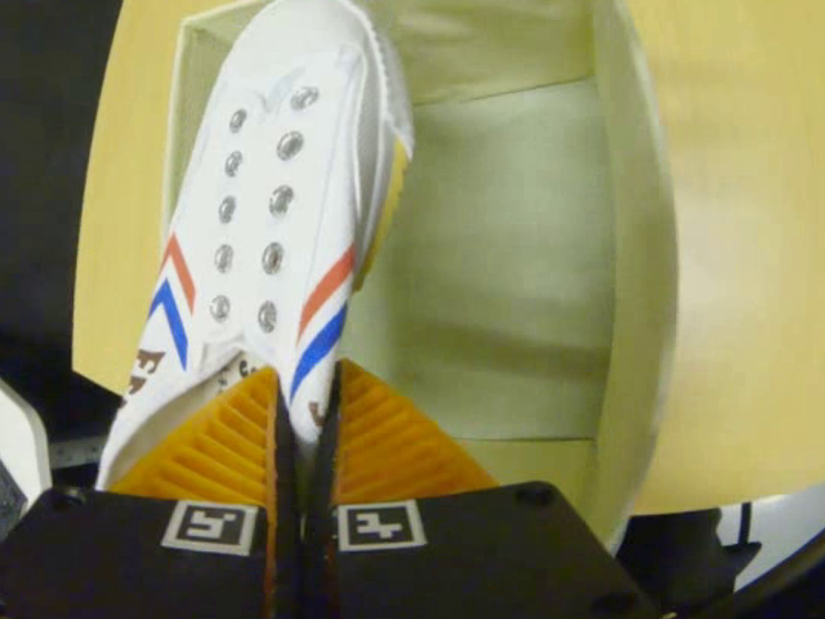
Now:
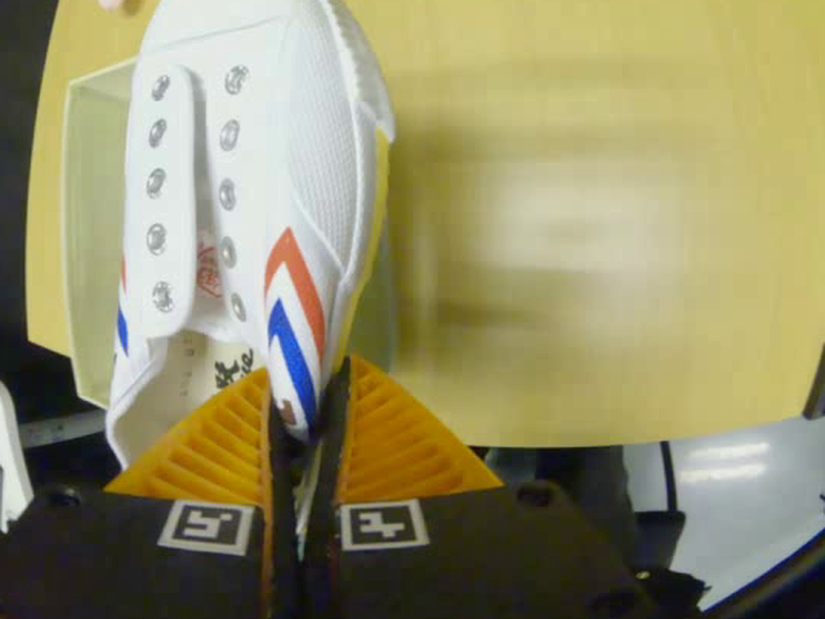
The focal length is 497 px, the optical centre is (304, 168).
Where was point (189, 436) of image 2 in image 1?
on the gripper
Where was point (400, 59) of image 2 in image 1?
[653, 26]
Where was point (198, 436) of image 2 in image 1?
on the gripper
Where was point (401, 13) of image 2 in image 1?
out of view
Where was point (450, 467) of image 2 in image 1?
on the gripper
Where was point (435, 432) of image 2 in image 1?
on the gripper
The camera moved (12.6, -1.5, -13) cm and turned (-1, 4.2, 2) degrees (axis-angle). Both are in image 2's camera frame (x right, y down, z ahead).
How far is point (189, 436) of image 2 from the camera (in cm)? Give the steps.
Match in image 1: it moves with the camera, so can't triangulate
Depth by eye ≈ 9.1 cm
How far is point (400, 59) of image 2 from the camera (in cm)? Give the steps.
Match in image 1: (653, 26)
Lens distortion: too large to triangulate
Depth by eye ≈ 39.4 cm
